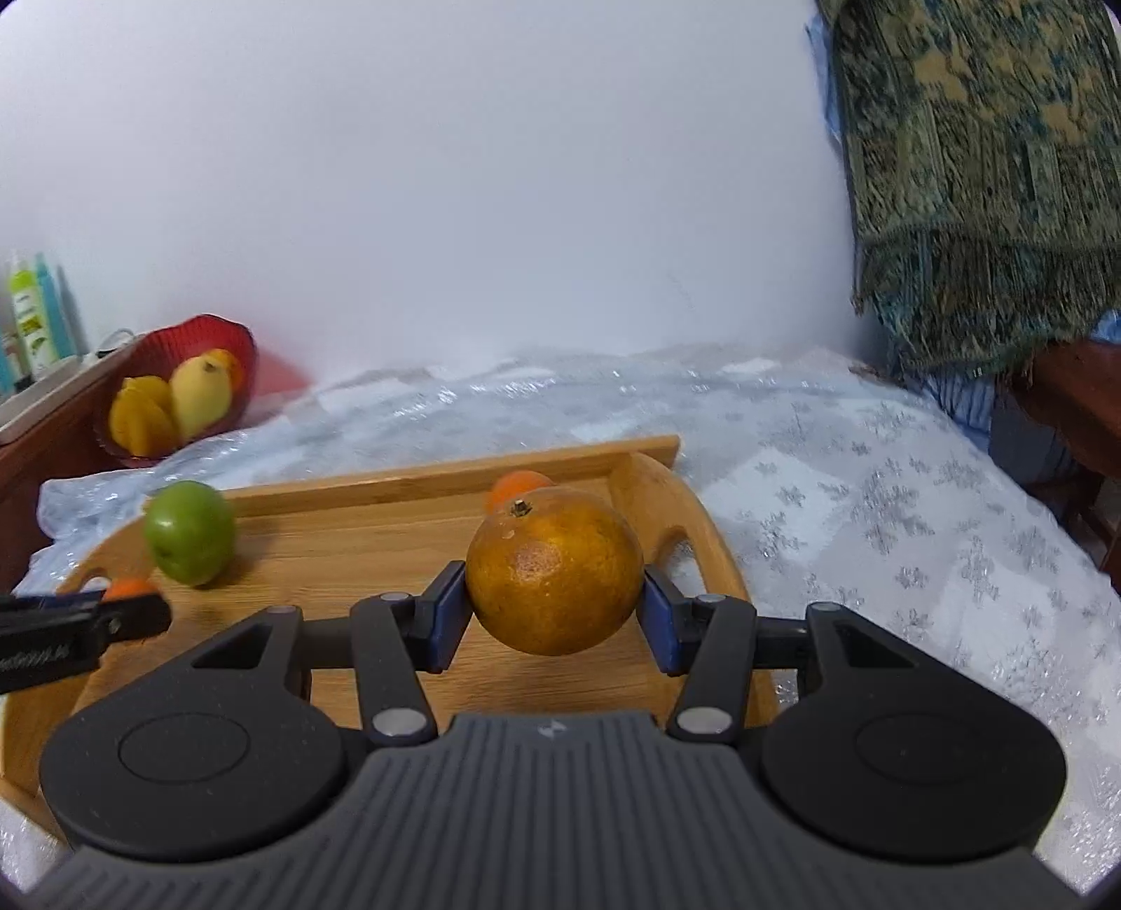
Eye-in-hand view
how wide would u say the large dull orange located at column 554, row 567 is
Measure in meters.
0.043 meters
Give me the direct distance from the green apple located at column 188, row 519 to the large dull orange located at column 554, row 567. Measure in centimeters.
22.3 centimeters
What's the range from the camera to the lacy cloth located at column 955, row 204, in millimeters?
349 millimeters
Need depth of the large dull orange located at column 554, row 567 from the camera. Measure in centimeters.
11.6 centimeters
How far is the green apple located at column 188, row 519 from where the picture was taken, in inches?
8.9 inches
